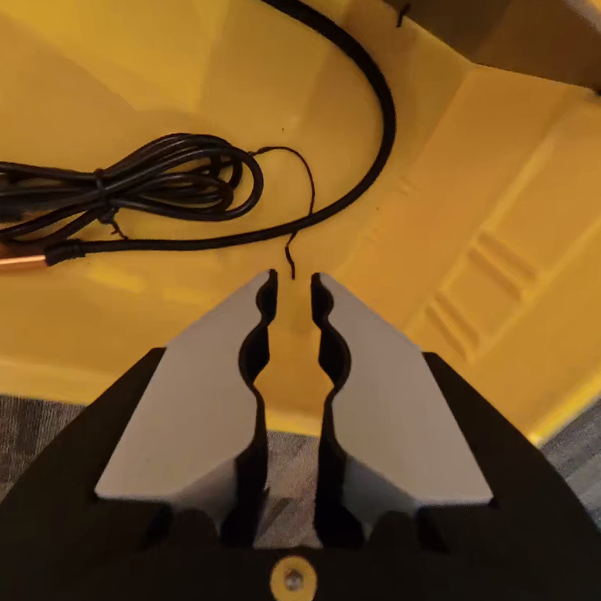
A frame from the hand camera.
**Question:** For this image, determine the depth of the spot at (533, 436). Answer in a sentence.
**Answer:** From the viewpoint of this photo, the spot at (533, 436) is 10.0 cm away.

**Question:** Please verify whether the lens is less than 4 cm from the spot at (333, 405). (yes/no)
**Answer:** No

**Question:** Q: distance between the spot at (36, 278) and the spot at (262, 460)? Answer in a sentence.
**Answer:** The segment joining the spot at (36, 278) and the spot at (262, 460) has a length of 12.1 cm.

